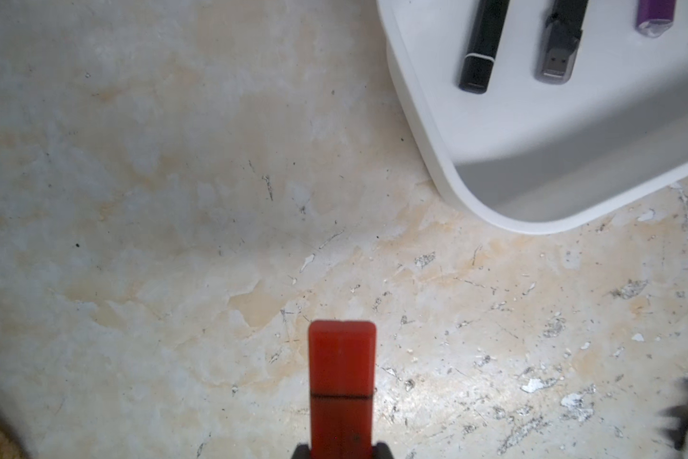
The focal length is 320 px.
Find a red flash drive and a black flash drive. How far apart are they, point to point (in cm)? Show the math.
Red flash drive: pixel (343, 342), depth: about 7.8 cm
Black flash drive: pixel (562, 36), depth: about 19.2 cm
Gap across the image: about 19.8 cm
Depth gap = 19.2 - 7.8 = 11.4 cm
Straight-line distance = sqrt(gap across the image^2 + depth gap^2) = sqrt(19.8^2 + 11.4^2) = 22.8 cm
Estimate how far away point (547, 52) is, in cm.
19.5
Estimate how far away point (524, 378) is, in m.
0.224
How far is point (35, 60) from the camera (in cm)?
21.9
